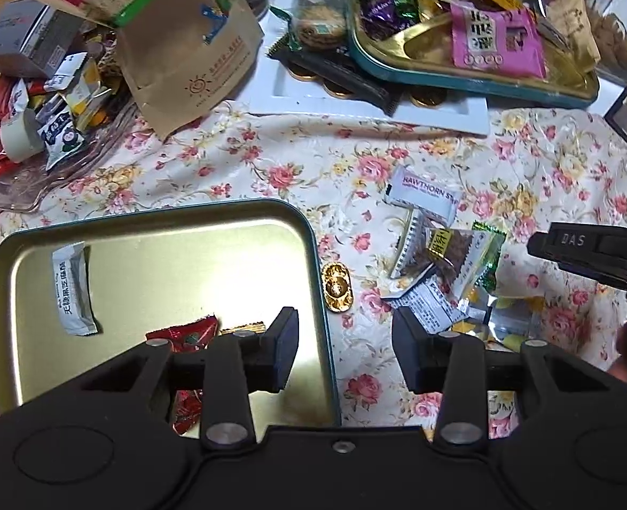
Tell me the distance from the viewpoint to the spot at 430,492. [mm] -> 49 millimeters.
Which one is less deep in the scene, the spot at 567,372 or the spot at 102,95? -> The spot at 567,372.
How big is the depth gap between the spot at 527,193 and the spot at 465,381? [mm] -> 251 millimeters.
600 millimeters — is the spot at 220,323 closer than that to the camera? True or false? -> True.
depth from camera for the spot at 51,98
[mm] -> 324 millimeters.
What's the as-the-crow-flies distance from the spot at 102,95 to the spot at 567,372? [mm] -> 392 millimeters.
